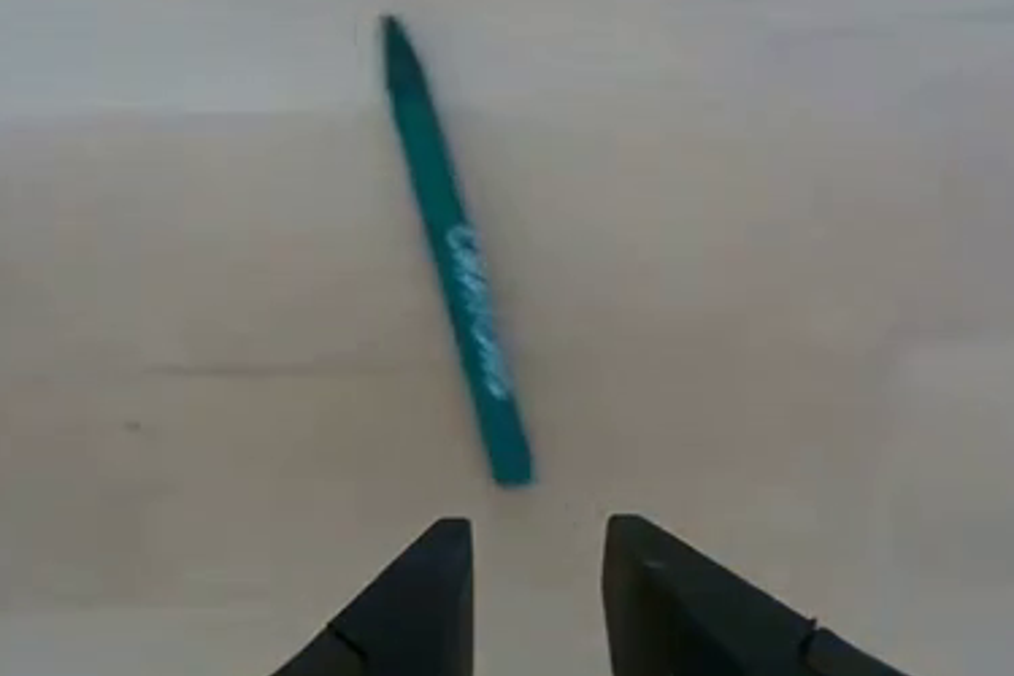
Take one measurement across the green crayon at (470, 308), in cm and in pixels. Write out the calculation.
Physical span: about 9.2 cm
Endpoints: (389, 14), (520, 486)
Apparent span = sqrt((520 - 389)^2 + (486 - 14)^2) = 490 px
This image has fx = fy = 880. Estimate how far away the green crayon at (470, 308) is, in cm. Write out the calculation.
Distance from the camera = focal length * physical span / apparent span = 880 * 9.2 / 490 = 16.5 cm
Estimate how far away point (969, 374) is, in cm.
17.4
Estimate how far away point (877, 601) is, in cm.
18.3
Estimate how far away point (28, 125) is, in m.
0.16
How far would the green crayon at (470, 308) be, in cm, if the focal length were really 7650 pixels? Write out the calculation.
Distance from the camera = focal length * physical span / apparent span = 7650 * 9.2 / 490 = 143.6 cm
